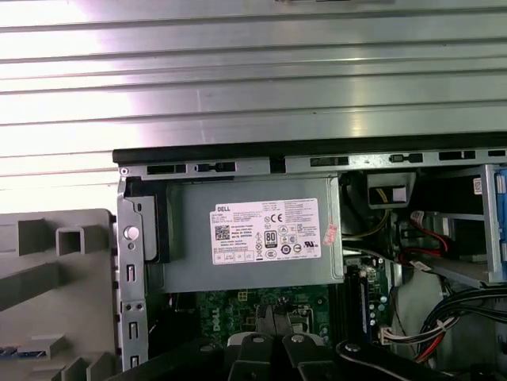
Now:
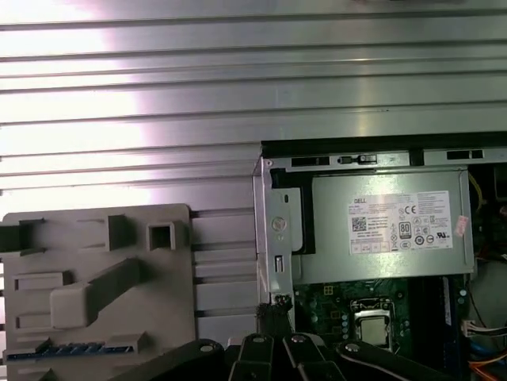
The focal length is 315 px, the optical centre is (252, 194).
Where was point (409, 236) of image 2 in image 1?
[275, 245]
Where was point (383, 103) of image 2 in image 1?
[307, 106]
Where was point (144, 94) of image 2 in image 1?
[66, 98]
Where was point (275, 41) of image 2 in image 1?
[197, 44]
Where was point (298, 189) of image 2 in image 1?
[152, 197]
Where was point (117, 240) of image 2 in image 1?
[33, 244]
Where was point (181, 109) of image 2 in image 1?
[102, 114]
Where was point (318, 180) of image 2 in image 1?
[182, 188]
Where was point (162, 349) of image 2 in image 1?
[80, 353]
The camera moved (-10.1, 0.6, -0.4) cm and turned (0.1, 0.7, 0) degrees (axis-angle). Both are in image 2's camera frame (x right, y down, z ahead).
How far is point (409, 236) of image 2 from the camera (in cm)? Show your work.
Same point in image 1: (275, 245)
Lens distortion: small
Corrected for the turn = (275, 245) rotated by (-0.1, -0.7, 0) degrees = (271, 246)
Parallax in x = 271 - 409 = -138 px
Pixels from centre = 271 - 252 = 19 px
Depth = (focal length × move right - pixels from centre × move ahead) / parallax = (315 × (-10.1) - 19 × (-0.4)) / (-138) = (-3181.5 - (-7.6)) / (-138) = -3173.9 / (-138) = 23.0 cm
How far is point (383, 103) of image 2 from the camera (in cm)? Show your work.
Same point in image 1: (307, 106)
Lens distortion: small
Corrected for the turn = (307, 106) rotated by (-0.1, -0.7, 0) degrees = (303, 107)
Parallax in x = 303 - 383 = -80 px
Pixels from centre = 303 - 252 = 51 px
Depth = (focal length × move right - pixels from centre × move ahead) / parallax = (315 × (-10.1) - 51 × (-0.4)) / (-80) = (-3181.5 - (-20.4)) / (-80) = -3161.1 / (-80) = 39.5 cm
